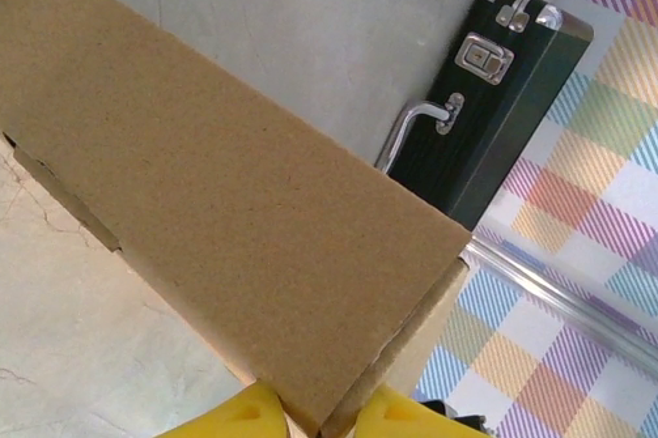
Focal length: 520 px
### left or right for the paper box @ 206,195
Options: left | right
left

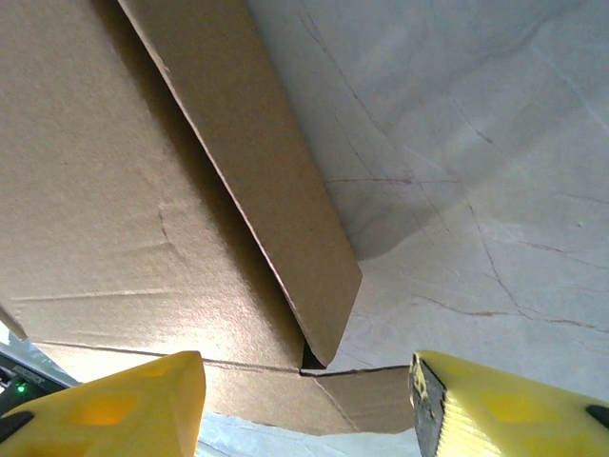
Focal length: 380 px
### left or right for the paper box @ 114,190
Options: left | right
left

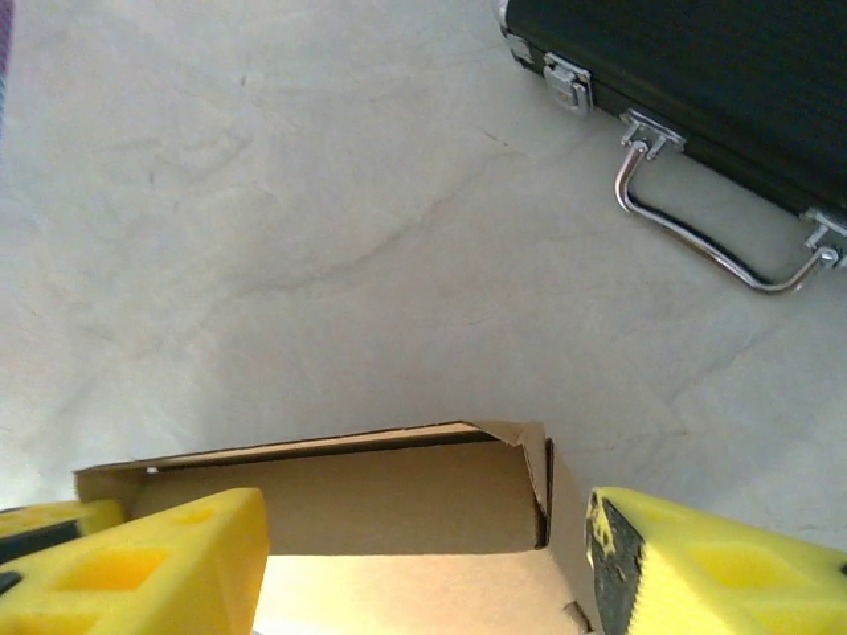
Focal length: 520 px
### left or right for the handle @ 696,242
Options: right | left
right

